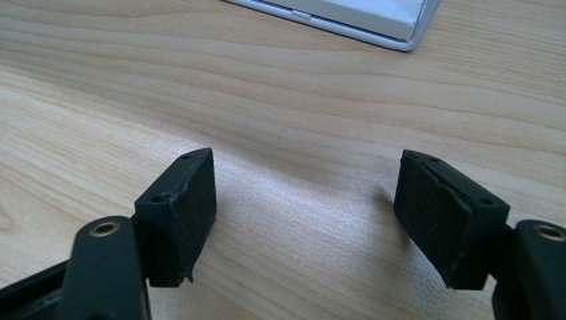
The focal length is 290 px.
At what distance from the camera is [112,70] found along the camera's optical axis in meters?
0.139

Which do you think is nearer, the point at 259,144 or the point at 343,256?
the point at 343,256

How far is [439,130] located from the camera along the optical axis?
124mm

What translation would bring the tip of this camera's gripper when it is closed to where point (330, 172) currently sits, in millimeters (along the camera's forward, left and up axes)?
(1, -10, 1)

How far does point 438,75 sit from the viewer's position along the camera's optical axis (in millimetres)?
139

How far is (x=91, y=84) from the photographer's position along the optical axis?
134 millimetres

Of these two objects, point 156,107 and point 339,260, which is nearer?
point 339,260

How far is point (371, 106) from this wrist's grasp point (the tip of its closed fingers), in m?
0.047

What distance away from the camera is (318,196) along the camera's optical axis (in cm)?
10.9

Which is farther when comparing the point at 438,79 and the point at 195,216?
the point at 438,79

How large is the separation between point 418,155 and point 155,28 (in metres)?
0.144

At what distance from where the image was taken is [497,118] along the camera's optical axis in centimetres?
12.7

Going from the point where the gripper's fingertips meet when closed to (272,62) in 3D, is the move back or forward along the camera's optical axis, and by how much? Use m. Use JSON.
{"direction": "forward", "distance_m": 0.029}

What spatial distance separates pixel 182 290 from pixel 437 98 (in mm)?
131

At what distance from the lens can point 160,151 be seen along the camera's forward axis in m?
0.117

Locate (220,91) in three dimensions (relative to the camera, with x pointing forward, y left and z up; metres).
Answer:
(0.133, 0.028, 0.031)

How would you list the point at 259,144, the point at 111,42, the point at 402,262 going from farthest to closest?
the point at 111,42, the point at 259,144, the point at 402,262

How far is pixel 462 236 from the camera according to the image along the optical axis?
6.5 centimetres

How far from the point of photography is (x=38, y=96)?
13.0 cm

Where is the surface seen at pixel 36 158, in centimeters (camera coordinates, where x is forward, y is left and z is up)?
(11.6, 9.9, 0.1)

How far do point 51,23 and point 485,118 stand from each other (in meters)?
0.222

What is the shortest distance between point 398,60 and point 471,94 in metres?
0.037

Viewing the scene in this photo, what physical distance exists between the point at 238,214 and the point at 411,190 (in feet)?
0.192

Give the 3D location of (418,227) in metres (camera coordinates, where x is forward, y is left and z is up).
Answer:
(0.081, -0.038, -0.019)

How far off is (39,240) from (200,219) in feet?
0.218

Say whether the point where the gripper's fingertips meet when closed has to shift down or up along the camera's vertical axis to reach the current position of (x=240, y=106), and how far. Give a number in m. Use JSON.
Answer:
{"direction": "up", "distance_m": 0.030}

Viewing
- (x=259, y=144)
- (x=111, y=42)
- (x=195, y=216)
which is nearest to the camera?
(x=195, y=216)
